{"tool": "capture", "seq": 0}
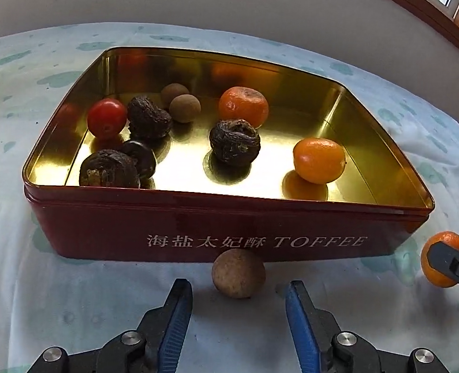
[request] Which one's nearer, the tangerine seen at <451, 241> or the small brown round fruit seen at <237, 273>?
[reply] It looks like the small brown round fruit is nearer.
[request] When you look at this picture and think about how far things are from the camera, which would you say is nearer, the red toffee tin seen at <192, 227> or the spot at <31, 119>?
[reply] That's the red toffee tin seen at <192, 227>.
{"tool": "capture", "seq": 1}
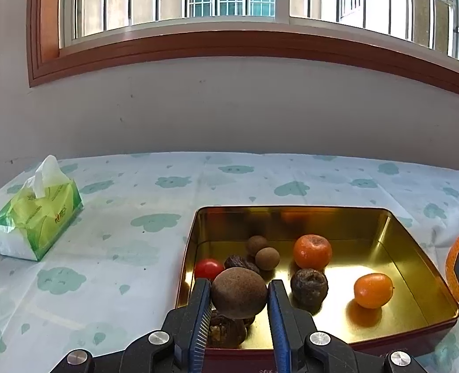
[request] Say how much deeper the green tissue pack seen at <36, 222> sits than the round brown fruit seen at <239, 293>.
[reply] 174 mm behind.
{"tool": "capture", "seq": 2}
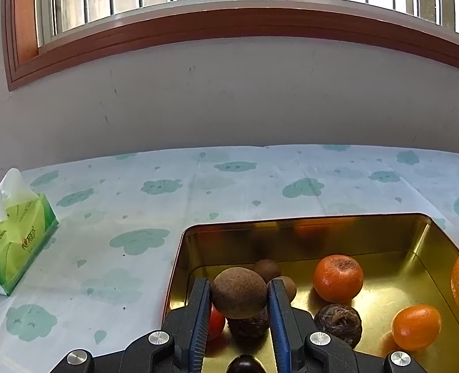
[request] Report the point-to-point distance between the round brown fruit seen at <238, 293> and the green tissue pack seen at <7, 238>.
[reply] Somewhere around 278 mm.
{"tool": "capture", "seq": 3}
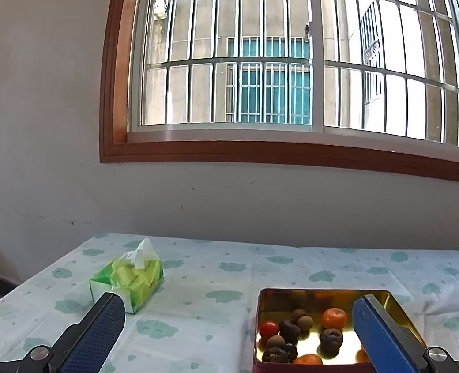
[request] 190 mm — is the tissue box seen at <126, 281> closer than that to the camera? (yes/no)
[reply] no
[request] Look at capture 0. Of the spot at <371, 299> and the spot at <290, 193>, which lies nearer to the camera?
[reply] That would be the spot at <371, 299>.
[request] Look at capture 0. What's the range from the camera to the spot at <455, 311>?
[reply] Somewhere near 142 mm.
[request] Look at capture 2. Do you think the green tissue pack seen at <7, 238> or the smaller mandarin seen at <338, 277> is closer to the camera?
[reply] The smaller mandarin is the nearer one.
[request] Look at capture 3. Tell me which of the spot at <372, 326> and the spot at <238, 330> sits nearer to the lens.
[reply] The closer one is the spot at <372, 326>.
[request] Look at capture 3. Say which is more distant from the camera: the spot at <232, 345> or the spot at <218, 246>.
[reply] The spot at <218, 246> is more distant.
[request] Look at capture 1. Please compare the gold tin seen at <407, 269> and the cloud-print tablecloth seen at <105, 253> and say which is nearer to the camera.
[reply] The closer one is the gold tin.
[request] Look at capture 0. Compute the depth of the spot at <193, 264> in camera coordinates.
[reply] About 136 mm.
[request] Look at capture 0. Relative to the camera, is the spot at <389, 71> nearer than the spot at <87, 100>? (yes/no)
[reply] no
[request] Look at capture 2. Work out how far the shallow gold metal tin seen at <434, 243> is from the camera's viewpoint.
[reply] That's 199 mm.
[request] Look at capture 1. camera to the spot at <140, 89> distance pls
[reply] It's about 665 mm away.
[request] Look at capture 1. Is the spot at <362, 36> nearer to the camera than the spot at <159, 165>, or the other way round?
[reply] Looks like the spot at <159, 165>.
